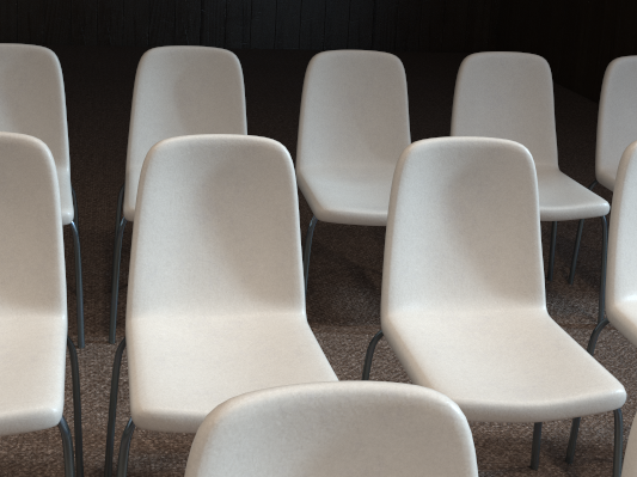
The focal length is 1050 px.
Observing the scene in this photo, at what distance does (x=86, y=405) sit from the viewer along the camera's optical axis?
3083mm

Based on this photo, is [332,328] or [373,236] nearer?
[332,328]

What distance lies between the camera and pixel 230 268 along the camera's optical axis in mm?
2594

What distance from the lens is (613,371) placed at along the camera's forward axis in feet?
11.5

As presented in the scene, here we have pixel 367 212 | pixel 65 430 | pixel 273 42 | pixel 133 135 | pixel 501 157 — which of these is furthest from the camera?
pixel 273 42

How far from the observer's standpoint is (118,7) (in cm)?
843

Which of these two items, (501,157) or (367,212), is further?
(367,212)

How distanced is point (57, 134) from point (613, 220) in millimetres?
1864

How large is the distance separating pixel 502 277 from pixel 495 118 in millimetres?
1379

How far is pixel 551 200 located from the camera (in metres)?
3.68

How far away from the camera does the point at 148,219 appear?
2492mm

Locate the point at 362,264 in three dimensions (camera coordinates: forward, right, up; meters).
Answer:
(4.25, 0.18, -0.10)

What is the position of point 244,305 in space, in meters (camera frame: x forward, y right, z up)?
(2.60, -0.18, -0.16)

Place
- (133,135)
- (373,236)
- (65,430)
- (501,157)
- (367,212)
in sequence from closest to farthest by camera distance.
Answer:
(65,430), (501,157), (367,212), (133,135), (373,236)

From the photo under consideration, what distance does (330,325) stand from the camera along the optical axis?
12.1 ft

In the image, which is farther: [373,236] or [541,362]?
[373,236]

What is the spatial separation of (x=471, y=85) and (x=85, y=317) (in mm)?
1625

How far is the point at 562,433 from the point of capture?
3.12 m

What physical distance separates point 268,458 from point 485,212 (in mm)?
1454

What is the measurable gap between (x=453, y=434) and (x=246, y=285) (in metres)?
1.26

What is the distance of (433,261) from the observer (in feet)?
8.82

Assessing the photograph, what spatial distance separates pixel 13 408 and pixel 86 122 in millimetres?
4184

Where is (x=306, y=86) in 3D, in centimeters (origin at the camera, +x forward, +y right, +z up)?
(372, -4, 54)
